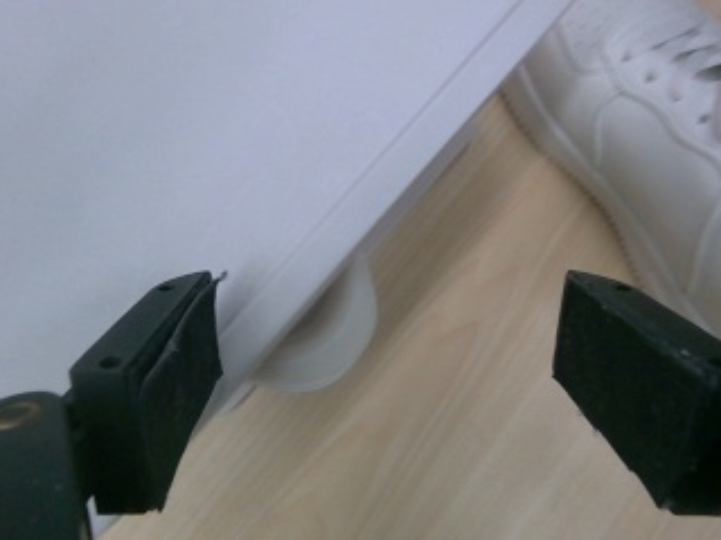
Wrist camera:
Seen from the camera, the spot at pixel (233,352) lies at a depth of 11 cm.
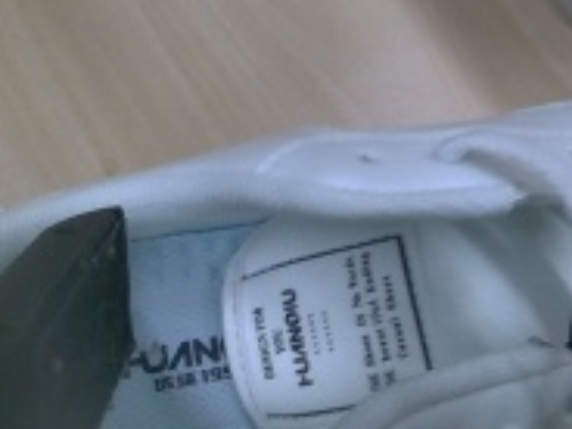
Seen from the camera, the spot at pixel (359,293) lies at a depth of 15 cm.
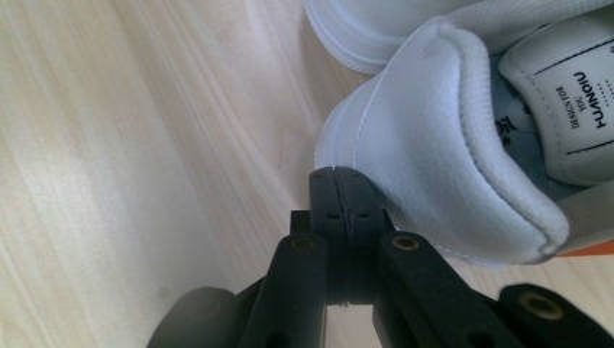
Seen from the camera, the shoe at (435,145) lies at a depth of 7 cm.
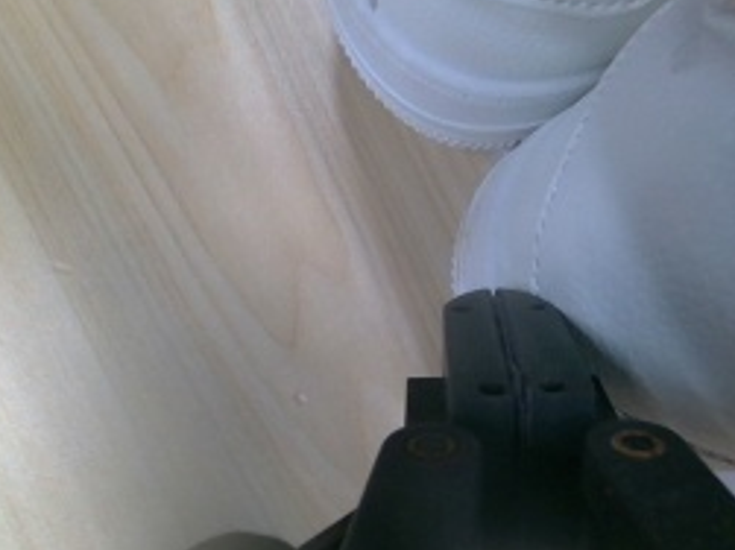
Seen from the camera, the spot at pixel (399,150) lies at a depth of 18 cm.
